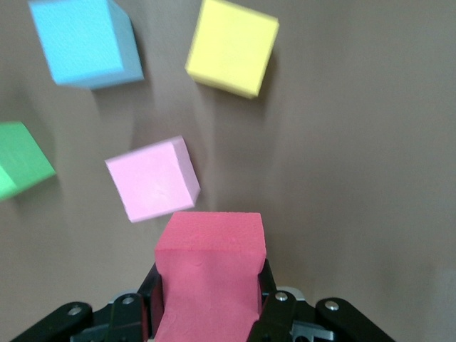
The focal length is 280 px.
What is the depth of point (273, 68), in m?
0.281
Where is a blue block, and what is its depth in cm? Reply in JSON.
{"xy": [86, 35], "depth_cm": 22.4}
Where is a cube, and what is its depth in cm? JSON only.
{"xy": [235, 35], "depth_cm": 21.9}
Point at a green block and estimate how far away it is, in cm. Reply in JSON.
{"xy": [24, 165], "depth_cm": 26.9}
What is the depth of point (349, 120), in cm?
29.6
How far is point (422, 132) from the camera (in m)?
0.300
